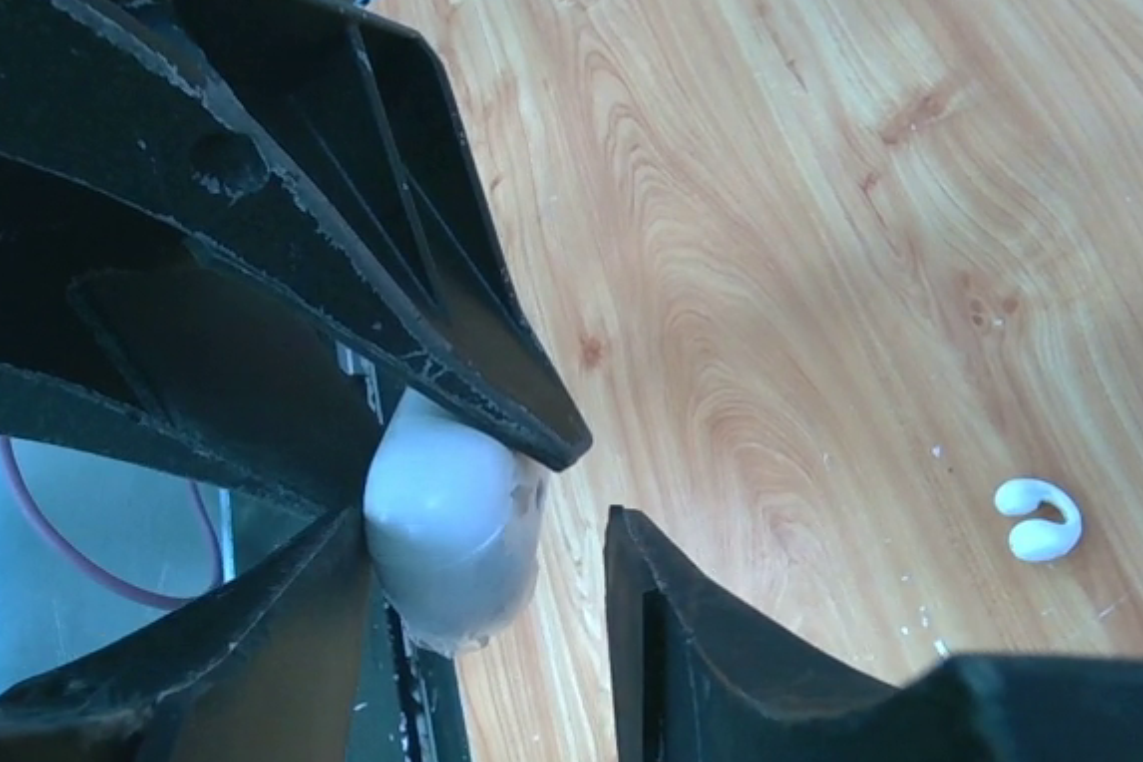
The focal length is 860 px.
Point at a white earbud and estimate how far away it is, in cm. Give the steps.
Pixel: (1040, 539)
Opposite edges: (1029, 480), (1054, 560)
Span in pixels = √((1054 − 1029)² + (560 − 480)²) = 84 px
Physical span ≈ 2.7 cm
Distance from the camera = focal length × physical span ÷ span in pixels = 860 × 2.7 ÷ 84 = 27.6 cm
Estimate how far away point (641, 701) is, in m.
0.10
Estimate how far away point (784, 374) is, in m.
0.35
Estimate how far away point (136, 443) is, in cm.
13.5
